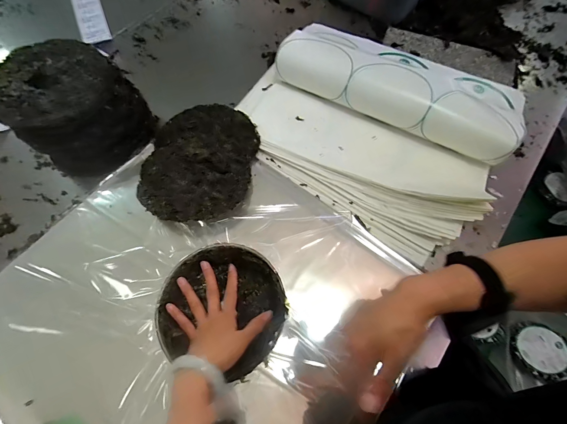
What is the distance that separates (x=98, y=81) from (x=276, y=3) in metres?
0.554

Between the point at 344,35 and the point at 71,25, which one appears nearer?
the point at 344,35

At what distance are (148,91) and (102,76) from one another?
0.177m

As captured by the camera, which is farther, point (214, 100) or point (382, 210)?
point (214, 100)

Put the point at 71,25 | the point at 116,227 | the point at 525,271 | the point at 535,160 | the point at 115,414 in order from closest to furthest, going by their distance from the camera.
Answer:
1. the point at 525,271
2. the point at 115,414
3. the point at 116,227
4. the point at 535,160
5. the point at 71,25

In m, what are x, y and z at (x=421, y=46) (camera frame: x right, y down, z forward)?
(0.323, -0.388, 0.678)

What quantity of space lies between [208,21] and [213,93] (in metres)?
0.259

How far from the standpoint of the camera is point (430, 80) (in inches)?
22.20

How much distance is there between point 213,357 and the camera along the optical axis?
14.49 inches

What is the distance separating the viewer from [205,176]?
520 mm

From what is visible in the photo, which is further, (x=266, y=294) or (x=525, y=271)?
(x=266, y=294)

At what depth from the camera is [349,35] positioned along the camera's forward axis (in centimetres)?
67.1

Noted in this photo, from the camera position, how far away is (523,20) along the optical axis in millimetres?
787

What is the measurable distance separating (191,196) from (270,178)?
151 mm

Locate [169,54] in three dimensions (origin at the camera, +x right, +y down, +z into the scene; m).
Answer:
(-0.286, -0.395, 0.724)

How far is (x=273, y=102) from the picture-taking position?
0.617 meters

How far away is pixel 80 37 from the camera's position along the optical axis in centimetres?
74.3

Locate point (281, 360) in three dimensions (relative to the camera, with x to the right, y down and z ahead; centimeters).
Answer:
(-0.2, 21.9, 42.6)

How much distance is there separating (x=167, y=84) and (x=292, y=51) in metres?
0.308

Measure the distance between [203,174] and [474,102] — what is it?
518 mm

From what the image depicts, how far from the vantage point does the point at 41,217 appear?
549 mm

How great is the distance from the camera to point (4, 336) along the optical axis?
1.387 ft

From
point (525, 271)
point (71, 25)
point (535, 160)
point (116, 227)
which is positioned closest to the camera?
point (525, 271)
